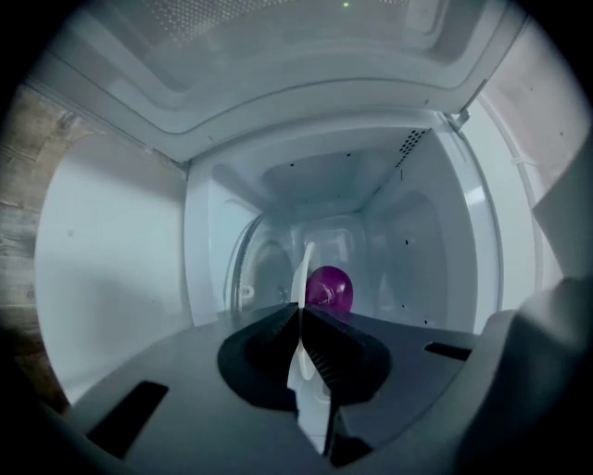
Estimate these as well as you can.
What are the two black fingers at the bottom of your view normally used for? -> They are normally used for gripping and holding objects.
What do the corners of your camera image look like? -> Dark, with heavy vignetting
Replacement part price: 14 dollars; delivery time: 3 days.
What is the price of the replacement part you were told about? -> 14 dollars
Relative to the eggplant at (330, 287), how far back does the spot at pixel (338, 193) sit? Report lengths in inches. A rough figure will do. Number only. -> 4
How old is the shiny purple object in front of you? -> I can't tell its age from a photo.
